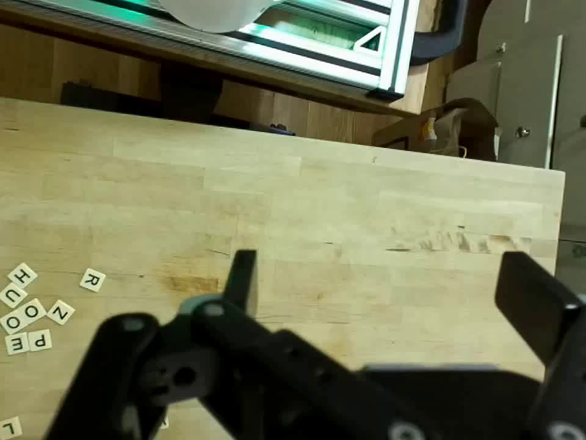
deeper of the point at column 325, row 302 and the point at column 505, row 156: point at column 505, row 156
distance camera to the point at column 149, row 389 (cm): 10
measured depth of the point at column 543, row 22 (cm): 116
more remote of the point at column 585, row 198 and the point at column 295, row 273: point at column 585, row 198
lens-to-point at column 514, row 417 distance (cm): 8
